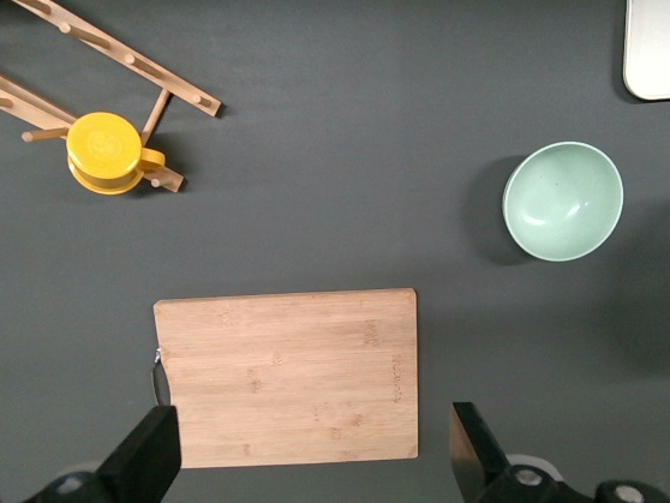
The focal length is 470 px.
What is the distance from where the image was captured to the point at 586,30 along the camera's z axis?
0.53m

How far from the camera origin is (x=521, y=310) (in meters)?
0.60

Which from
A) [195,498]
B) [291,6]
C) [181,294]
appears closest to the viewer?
[291,6]

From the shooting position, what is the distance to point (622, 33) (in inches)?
20.81

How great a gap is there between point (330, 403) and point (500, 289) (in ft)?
0.87

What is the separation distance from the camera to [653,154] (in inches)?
21.84

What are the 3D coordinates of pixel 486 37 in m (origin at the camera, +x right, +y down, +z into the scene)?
(0.175, -0.246, 0.532)

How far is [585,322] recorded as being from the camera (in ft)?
1.96

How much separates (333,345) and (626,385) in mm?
403

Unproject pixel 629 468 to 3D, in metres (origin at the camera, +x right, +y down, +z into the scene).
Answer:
(0.418, 0.308, 0.640)

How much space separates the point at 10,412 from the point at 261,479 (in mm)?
354

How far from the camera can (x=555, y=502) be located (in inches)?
3.80

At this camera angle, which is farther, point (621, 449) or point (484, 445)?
point (621, 449)

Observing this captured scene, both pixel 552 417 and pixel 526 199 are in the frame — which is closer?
pixel 526 199

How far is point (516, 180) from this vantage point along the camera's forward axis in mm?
545

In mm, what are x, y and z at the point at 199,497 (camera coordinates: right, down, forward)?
(-193, 352, 659)

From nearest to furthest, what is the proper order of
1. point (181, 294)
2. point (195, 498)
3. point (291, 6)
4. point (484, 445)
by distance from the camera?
point (484, 445) < point (291, 6) < point (181, 294) < point (195, 498)

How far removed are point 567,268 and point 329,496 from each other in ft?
1.49

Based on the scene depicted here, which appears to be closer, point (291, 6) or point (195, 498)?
point (291, 6)

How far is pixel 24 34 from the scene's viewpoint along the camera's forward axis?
540 mm

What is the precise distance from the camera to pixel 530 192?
557 mm

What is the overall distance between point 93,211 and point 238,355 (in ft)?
0.83

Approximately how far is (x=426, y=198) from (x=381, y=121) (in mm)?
108
